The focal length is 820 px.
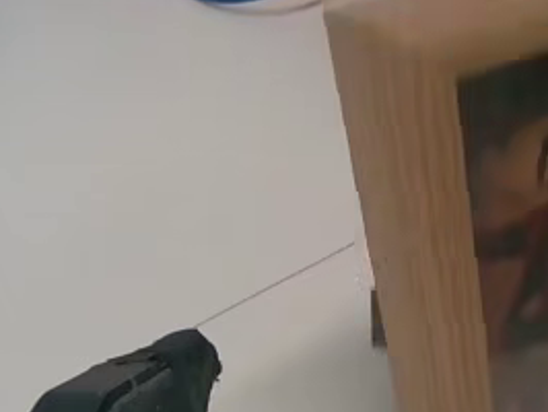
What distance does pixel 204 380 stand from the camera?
0.10 m

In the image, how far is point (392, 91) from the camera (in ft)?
0.53

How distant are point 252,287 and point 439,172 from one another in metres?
0.20

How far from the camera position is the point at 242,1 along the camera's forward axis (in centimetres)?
59.8

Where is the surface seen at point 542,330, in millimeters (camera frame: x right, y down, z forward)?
(71, 33, 208)

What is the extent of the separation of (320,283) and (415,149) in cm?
19.9

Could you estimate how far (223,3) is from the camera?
1.977 feet

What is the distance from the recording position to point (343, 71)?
0.17m

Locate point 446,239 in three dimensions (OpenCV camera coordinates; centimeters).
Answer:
(3.7, 0.7, 17.5)

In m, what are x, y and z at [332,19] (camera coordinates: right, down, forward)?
(0.012, -0.038, 0.170)

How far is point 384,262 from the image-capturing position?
7.46 inches

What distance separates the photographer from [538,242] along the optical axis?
196mm

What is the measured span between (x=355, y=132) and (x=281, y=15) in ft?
1.41

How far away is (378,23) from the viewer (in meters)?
0.16

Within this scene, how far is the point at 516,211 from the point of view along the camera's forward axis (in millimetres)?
188
